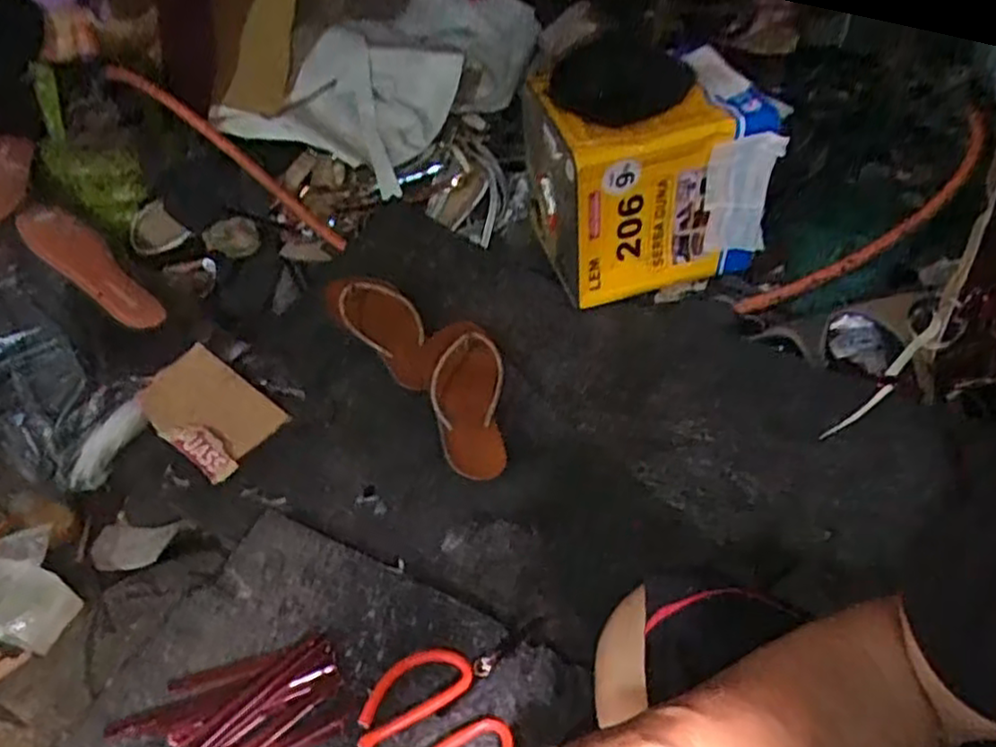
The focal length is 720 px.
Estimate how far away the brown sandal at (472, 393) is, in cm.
85.4
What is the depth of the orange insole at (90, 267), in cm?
90.0
